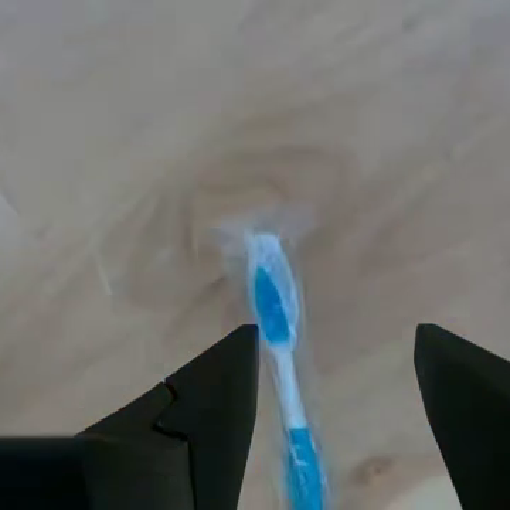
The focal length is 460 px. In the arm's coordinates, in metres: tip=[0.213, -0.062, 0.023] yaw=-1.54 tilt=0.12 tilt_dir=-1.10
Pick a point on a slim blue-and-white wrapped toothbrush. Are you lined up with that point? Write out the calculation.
Slim blue-and-white wrapped toothbrush: pixel (278, 340)
Where the gripper would land: (311, 283)
Offset right in the image ~ -0.011 m
Offset up in the image ~ -0.020 m
Image right, in the arm's axes = (cos(yaw), sin(yaw)) = (cos(-1.54), sin(-1.54)) = (0.031, -1.000)
Image up, in the arm's axes = (-sin(yaw), cos(yaw)) = (1.000, 0.031)
Move = offset right * image right + offset up * image up = -0.011 * (0.031, -1.000) + (-0.020) * (1.000, 0.031) = (-0.020, 0.010) m
Goal = tip + move = (0.213, -0.062) + (-0.020, 0.010) = (0.193, -0.052) m
Length of the move = sqrt((-0.020)**2 + 0.010**2) = 0.022 m
Lined up (within 0.02 m)? 0.022 >= 0.02, so no
